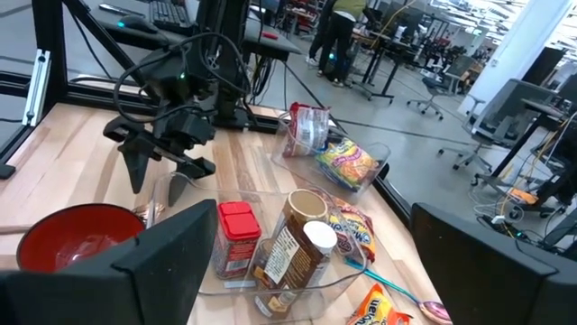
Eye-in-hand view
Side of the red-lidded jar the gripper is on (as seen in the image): right
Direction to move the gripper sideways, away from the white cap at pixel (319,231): left.
